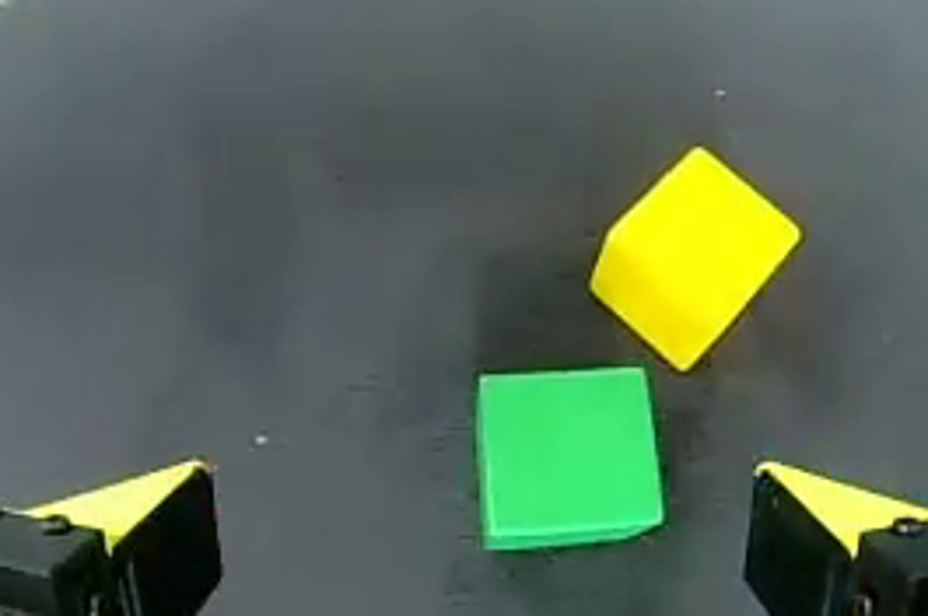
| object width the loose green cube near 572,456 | 30 millimeters. |
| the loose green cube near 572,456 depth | 120 millimeters. |
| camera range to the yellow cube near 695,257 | 140 millimeters. |
